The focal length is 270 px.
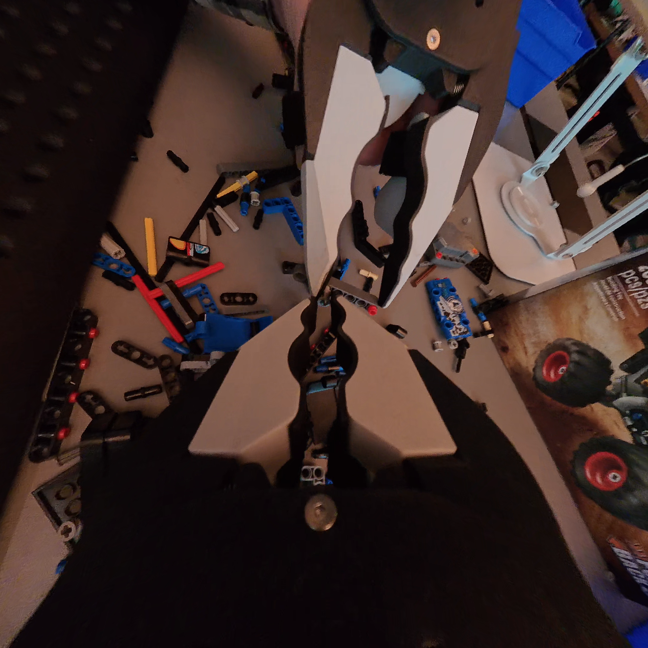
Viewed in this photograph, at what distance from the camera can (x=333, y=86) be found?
10.8cm

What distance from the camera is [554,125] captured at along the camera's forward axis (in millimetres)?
523

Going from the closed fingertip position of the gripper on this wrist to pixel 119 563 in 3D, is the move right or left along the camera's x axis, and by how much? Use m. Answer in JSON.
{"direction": "left", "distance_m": 0.033}

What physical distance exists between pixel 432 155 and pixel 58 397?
0.21m

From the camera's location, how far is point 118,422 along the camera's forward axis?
0.12 m

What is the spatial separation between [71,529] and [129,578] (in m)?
0.12

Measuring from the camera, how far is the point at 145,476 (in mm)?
58

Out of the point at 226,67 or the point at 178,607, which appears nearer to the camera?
the point at 178,607

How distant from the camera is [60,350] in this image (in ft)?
0.44

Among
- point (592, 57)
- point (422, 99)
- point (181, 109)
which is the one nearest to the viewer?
point (422, 99)

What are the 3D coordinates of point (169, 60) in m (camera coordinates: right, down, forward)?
(-0.125, -0.212, 0.219)

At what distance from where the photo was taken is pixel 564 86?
2157 millimetres

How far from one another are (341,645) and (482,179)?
1.438ft

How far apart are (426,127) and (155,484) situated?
0.16m

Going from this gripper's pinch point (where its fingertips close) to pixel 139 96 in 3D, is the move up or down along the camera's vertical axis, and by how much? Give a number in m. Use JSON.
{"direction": "up", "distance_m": 0.136}

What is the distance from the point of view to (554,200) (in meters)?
0.42

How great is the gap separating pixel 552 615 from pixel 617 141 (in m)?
3.41

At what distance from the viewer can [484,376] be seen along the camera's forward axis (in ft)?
0.81

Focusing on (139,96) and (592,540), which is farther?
(592,540)

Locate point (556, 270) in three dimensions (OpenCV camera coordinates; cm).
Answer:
(30.0, -6.9, 35.1)

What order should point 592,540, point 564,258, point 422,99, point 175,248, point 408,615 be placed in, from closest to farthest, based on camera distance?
point 408,615
point 422,99
point 175,248
point 592,540
point 564,258

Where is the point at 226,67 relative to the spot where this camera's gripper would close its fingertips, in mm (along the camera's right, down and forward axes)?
(-87, -213, 89)

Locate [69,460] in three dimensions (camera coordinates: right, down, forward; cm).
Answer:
(-11.6, 6.2, 12.4)

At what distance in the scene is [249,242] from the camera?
198 mm

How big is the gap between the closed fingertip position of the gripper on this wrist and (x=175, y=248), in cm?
9.6

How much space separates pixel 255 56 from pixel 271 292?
24.4cm

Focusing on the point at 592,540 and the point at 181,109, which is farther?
the point at 592,540
